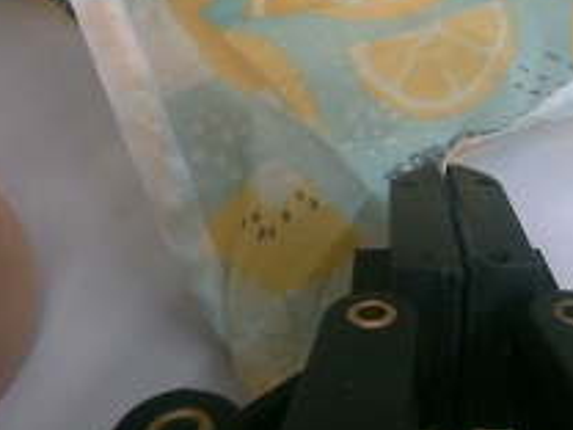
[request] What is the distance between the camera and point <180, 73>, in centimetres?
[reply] 10 centimetres
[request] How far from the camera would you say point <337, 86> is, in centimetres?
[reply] 11 centimetres
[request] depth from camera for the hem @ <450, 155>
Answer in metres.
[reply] 0.10 metres
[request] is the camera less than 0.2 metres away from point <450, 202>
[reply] yes
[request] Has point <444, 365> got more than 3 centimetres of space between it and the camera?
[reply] yes
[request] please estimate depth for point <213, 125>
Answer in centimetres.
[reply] 10 centimetres
